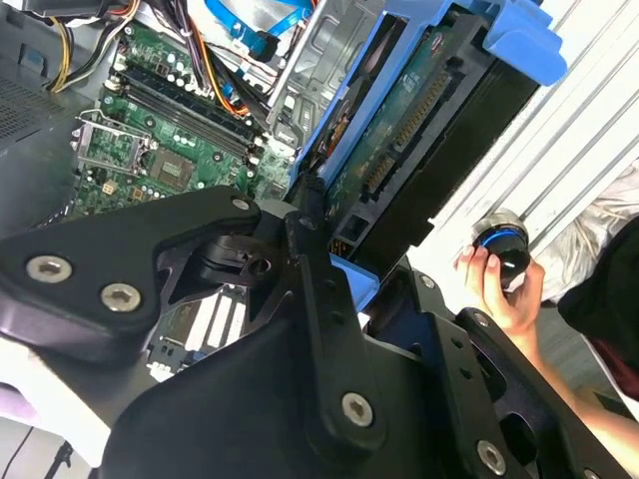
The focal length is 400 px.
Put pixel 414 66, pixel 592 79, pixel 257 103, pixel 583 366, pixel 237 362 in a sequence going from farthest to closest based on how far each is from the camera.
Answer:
pixel 583 366 > pixel 592 79 > pixel 257 103 > pixel 414 66 > pixel 237 362

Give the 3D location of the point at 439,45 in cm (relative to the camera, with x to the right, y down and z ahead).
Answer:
(3.2, -5.0, 10.2)

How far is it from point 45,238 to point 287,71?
0.219m

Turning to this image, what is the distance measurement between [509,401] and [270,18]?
1.174 ft

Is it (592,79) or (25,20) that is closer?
(25,20)

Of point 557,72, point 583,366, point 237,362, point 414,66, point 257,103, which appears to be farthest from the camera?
point 583,366

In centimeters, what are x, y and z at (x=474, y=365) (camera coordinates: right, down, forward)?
(3.5, 2.8, 8.8)

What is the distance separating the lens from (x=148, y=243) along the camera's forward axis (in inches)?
3.10

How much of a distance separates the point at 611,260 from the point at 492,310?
39.1cm

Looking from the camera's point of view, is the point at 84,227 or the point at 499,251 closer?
the point at 84,227

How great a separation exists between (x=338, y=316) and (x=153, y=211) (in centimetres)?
4.7

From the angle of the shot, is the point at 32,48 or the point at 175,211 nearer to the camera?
the point at 175,211

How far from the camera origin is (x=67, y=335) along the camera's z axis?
0.196ft

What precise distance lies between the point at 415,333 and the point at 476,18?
0.255 feet

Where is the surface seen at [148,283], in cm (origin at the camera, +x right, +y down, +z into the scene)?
(-3.0, 0.8, 7.0)

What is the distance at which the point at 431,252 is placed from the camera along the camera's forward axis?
50.9cm

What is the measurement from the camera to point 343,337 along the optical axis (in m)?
0.076

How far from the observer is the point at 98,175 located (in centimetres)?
43.1

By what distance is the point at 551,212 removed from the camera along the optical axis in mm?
474

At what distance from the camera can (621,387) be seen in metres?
0.822

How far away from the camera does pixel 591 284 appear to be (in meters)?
0.742

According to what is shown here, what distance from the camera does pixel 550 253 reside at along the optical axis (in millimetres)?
712

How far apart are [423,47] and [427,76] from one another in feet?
0.053
